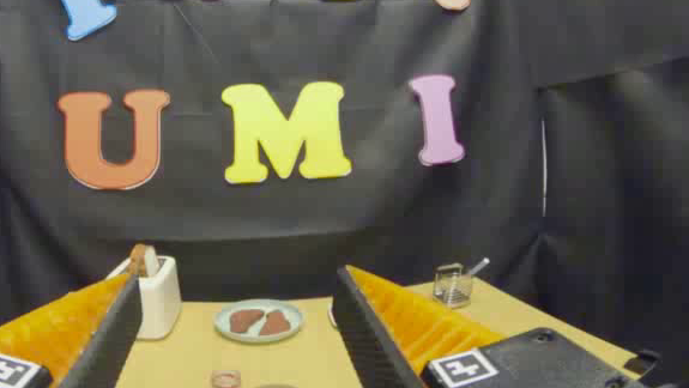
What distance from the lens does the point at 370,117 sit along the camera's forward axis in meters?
1.11

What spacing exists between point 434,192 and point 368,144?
0.27m

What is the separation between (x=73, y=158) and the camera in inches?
34.10

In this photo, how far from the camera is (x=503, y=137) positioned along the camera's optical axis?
4.087 ft

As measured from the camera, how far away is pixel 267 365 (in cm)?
65.9

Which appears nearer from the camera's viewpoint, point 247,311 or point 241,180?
point 247,311

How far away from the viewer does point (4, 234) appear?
2.639 feet

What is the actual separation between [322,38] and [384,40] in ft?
0.64

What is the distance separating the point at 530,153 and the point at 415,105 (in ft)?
1.62

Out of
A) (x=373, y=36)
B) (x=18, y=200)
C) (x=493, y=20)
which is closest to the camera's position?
(x=18, y=200)

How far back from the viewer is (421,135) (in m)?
1.15

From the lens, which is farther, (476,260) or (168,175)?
(476,260)

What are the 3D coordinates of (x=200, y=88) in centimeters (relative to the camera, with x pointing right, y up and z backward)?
(-38.2, 32.5, -96.8)

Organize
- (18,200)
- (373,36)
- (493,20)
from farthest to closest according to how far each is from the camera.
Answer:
1. (493,20)
2. (373,36)
3. (18,200)

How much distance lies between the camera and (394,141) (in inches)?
44.28

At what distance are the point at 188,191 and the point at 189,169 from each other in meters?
0.07

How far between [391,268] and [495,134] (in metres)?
0.59

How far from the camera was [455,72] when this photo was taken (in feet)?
3.86

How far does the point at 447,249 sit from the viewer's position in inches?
47.61

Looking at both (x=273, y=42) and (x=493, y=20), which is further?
(x=493, y=20)

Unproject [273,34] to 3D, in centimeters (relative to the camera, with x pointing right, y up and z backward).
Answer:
(-18.5, 52.0, -102.0)

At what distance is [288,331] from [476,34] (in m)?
1.16

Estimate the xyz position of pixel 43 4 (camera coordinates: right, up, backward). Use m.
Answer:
(-0.886, 0.645, -0.791)
